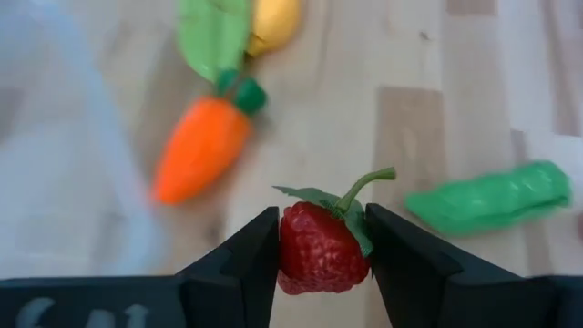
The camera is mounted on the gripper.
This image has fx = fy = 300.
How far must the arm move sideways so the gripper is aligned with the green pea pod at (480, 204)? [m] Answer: 0.089 meters to the right
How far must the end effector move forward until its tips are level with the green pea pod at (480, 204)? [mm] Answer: ~43 millimeters
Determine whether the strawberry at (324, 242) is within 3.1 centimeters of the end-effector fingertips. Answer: yes
